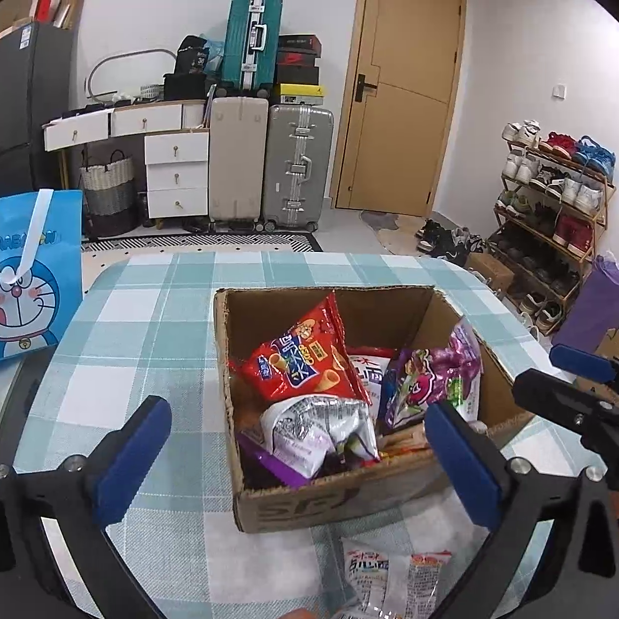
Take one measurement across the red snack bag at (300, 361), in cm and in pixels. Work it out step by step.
True size ≈ 8.4 cm
Endpoints: (245, 380), (345, 347)
Apparent size = √((345 - 245)² + (380 - 347)²) = 105 px
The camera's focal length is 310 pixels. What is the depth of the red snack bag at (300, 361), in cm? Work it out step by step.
Depth = focal length × true size / apparent size = 310 × 8.4 / 105 = 24.8 cm
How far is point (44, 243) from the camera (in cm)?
39.5
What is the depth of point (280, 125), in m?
1.661
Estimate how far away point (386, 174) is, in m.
2.521
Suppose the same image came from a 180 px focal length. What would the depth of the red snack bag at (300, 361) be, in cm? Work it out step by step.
Depth = focal length × true size / apparent size = 180 × 8.4 / 105 = 14.4 cm
